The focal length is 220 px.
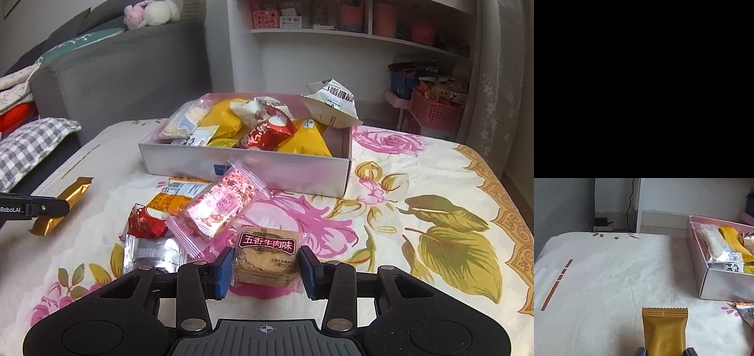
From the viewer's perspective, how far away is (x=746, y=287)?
25.0cm

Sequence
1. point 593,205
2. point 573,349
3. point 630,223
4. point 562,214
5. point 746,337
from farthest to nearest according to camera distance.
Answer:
point 630,223
point 593,205
point 562,214
point 746,337
point 573,349

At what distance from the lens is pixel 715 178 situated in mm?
1117

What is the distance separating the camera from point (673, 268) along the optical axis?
320 mm

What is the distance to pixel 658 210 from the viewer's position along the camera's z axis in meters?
1.239

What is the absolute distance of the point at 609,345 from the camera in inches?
7.74

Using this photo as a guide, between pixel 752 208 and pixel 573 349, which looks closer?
pixel 573 349

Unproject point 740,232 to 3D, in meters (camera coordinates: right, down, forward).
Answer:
(0.195, -0.077, 0.407)

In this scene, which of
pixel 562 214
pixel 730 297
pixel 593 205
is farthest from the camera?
pixel 593 205

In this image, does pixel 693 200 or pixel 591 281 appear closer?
pixel 591 281

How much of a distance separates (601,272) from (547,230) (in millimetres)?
351

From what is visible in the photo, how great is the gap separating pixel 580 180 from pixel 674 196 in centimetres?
58.3

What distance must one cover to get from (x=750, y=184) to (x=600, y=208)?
886mm

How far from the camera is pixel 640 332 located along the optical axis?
213mm

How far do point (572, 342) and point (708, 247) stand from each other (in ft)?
0.690

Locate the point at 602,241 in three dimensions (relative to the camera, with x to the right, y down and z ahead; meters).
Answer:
(-0.072, -0.045, 0.374)

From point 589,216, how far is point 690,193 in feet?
1.888

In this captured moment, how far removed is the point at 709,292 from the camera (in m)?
0.260

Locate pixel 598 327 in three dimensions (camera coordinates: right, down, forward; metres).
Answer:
(-0.048, 0.062, 0.216)

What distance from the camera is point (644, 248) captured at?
14.24 inches

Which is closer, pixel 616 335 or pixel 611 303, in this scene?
pixel 616 335

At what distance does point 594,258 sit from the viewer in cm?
32.6

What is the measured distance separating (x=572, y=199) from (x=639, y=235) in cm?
44.9
